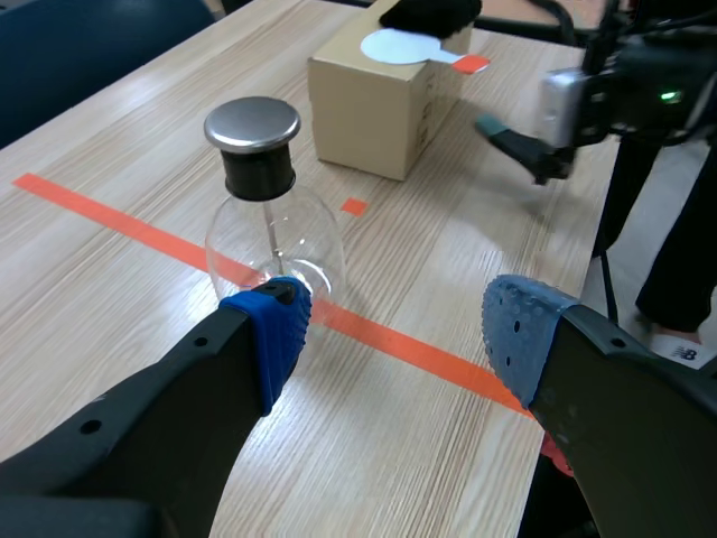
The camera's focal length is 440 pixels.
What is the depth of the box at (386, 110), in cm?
40.6
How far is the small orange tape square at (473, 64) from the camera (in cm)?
35.4
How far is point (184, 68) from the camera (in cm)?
57.5
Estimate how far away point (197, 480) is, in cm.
9.0
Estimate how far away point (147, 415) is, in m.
0.07
